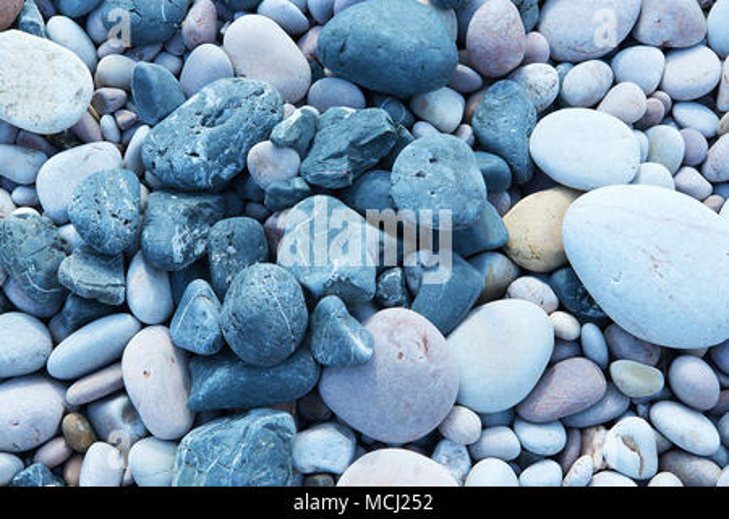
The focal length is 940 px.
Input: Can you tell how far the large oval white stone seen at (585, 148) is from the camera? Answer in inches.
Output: About 17.9in.
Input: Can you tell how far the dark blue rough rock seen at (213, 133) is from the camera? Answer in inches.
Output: About 17.3in.
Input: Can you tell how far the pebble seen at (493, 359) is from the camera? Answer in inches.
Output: About 17.0in.
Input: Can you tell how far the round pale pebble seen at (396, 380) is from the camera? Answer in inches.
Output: About 16.5in.
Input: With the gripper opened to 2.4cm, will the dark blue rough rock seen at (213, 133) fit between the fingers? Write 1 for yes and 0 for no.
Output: 0
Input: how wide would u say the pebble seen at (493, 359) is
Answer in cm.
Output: About 4.4cm, judging by the image.
